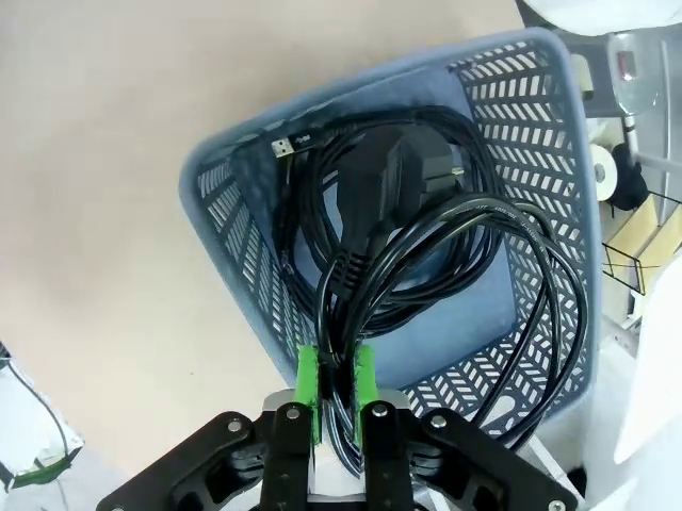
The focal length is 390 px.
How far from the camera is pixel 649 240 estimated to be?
1.32 m

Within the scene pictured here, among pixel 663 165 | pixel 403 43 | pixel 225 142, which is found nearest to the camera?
pixel 225 142

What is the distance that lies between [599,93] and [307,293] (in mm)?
1133

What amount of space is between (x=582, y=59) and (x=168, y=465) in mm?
1310

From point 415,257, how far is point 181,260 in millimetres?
224

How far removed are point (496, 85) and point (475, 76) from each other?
22 millimetres

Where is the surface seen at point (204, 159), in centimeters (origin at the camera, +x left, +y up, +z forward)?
(6.1, 4.7, 16.0)

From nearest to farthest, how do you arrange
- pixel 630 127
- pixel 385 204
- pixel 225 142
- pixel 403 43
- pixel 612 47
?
pixel 385 204
pixel 225 142
pixel 403 43
pixel 612 47
pixel 630 127

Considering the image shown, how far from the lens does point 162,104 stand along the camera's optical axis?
0.25 m

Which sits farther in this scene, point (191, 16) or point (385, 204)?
point (191, 16)

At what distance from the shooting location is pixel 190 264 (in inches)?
11.73

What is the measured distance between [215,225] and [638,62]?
1313 mm

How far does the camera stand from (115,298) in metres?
0.29

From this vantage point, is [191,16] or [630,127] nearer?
[191,16]

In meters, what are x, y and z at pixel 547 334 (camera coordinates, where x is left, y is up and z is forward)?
(-0.204, -0.070, 0.338)

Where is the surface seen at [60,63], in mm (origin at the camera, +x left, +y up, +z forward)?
(220, 158, 215)

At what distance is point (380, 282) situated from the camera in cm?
13.2

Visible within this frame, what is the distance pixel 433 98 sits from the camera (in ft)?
0.94

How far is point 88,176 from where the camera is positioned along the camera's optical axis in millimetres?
254

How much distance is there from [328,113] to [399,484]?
0.846 feet

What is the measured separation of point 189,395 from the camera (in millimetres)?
341

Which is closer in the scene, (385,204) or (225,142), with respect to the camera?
(385,204)

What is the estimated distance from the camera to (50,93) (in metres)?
0.22
